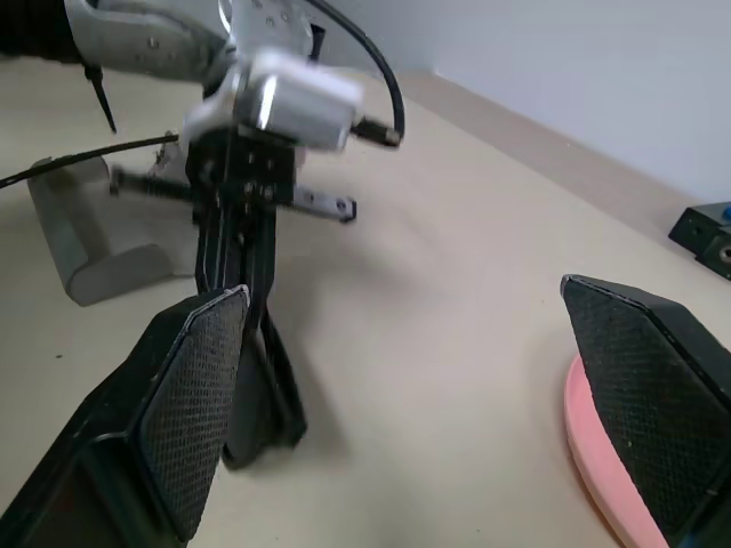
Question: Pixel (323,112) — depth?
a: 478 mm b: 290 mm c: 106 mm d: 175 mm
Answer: d: 175 mm

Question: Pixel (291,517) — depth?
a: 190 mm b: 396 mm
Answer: a: 190 mm

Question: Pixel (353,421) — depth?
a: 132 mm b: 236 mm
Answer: b: 236 mm

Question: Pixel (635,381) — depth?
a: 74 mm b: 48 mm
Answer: a: 74 mm

